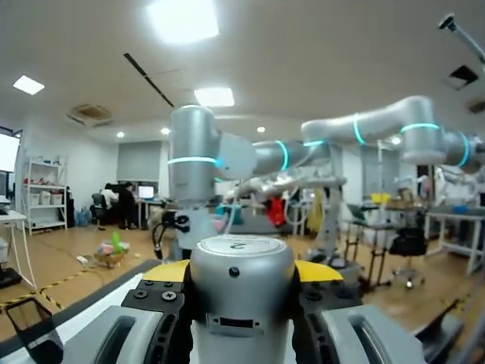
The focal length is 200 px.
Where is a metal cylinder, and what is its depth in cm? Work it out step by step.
Pixel: (194, 135)
Edges: (169, 154), (216, 154)
Apparent size = 216 - 169 = 47 px
Actual size: about 9.5 cm
Distance from the camera = focal length * actual size / apparent size = 200 * 9.5 / 47 = 40.4 cm
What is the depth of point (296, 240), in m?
3.93
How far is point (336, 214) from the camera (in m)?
2.06
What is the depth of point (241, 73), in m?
2.50
